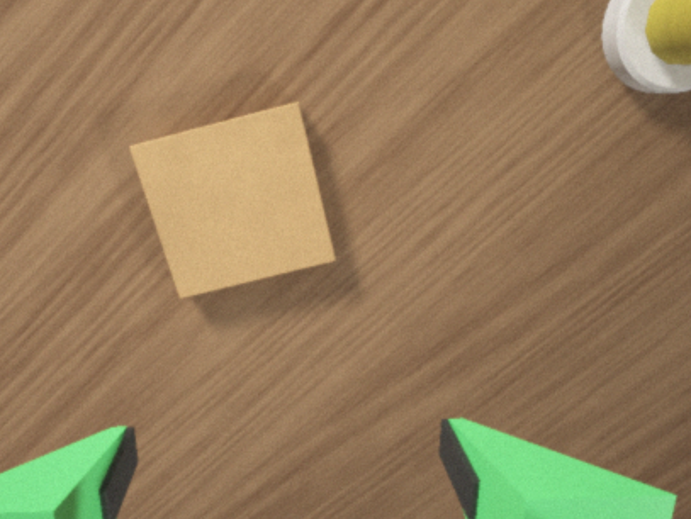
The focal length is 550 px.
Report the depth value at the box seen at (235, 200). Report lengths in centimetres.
Approximately 38.0 centimetres.
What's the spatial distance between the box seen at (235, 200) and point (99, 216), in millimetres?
Roughly 107 millimetres in a straight line.
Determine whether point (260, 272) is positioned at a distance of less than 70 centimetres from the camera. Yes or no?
Yes.
